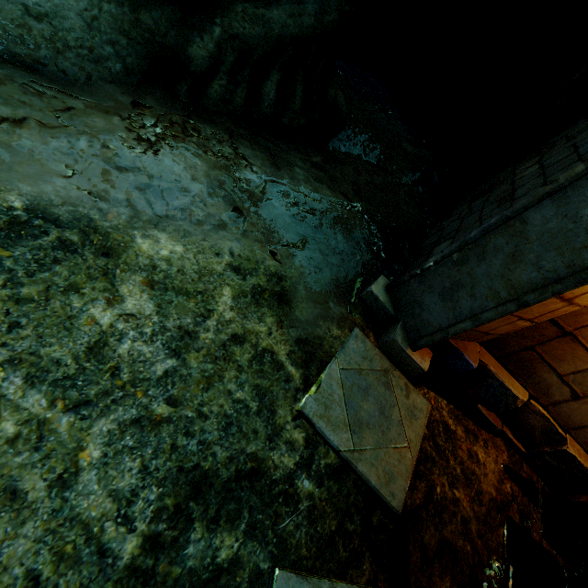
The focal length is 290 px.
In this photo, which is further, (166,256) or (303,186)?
(303,186)

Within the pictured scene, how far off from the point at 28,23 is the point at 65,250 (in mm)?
2043

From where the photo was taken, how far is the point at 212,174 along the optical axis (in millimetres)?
2900

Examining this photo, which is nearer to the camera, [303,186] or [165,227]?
[165,227]

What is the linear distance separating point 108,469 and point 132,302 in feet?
3.25

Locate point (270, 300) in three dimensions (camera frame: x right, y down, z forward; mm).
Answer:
(-207, 61, 2604)

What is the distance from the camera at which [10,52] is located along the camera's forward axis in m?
2.44

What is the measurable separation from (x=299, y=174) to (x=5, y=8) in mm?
2880

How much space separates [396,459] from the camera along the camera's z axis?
8.00ft

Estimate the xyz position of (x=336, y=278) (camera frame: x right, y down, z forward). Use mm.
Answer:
(465, -165, 3201)

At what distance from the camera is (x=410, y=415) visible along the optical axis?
2.75 metres

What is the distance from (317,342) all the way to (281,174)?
218cm

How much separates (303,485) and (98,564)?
118 centimetres

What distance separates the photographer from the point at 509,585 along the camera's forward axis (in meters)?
2.49

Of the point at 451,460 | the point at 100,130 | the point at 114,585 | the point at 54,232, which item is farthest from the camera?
the point at 451,460

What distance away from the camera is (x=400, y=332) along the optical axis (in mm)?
2941

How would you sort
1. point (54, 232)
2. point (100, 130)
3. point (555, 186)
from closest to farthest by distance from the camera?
1. point (54, 232)
2. point (555, 186)
3. point (100, 130)

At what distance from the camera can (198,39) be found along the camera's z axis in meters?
3.20

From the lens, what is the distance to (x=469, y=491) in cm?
278

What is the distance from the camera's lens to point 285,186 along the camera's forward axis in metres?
3.54

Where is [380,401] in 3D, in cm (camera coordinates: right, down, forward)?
(79, 97, 266)

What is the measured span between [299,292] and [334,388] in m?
0.93

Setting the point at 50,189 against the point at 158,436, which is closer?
the point at 158,436
